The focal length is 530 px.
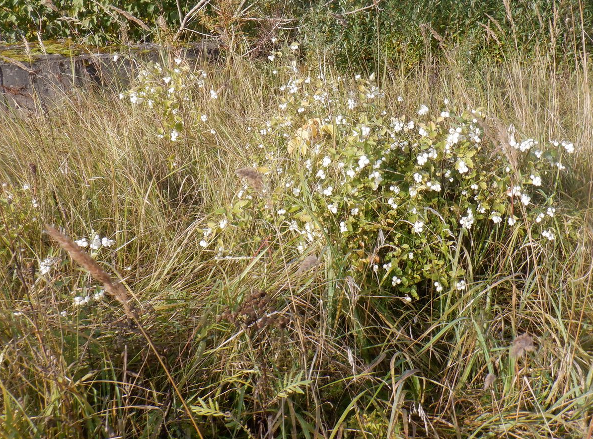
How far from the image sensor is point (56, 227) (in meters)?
2.24

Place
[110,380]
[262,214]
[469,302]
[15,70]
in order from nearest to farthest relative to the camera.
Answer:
[110,380] → [469,302] → [262,214] → [15,70]

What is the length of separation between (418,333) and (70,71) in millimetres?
3152

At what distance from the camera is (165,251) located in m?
2.26

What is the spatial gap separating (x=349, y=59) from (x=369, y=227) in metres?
2.64

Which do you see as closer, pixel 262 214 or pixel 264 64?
pixel 262 214

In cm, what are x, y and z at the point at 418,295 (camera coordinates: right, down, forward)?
(48, 30, 212)

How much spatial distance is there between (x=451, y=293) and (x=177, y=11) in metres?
4.02

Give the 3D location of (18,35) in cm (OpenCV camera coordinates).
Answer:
(-264, -174, 492)

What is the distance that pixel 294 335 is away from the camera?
1804mm

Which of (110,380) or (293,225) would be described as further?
(293,225)

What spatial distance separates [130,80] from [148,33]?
98 centimetres

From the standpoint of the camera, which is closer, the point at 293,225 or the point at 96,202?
the point at 293,225

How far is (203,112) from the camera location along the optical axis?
3092 mm

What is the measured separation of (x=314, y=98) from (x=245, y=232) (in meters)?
0.80

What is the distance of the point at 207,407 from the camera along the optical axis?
161 cm

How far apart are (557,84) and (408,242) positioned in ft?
6.57

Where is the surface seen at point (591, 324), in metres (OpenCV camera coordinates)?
(1.01, 0.36, 1.84)

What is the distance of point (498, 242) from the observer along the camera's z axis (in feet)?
7.12

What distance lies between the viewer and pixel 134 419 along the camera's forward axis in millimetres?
1577

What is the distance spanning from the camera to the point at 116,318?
5.95 feet

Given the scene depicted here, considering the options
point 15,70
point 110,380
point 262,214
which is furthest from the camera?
point 15,70

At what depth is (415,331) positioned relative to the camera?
2.04 metres
